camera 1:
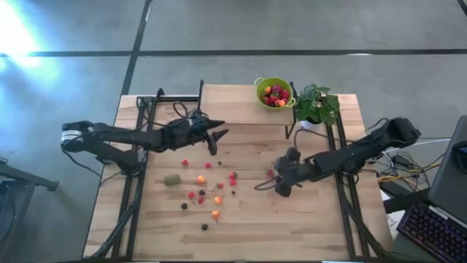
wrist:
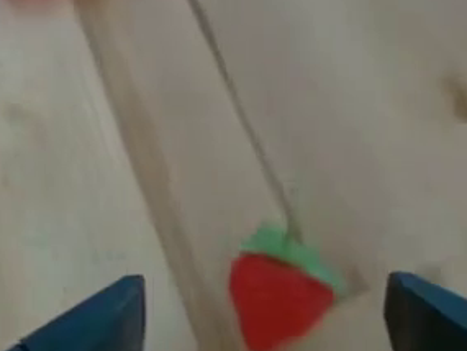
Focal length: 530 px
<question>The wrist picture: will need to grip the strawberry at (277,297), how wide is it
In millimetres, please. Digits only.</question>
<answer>35</answer>
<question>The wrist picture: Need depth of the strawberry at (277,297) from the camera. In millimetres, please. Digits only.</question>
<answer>168</answer>
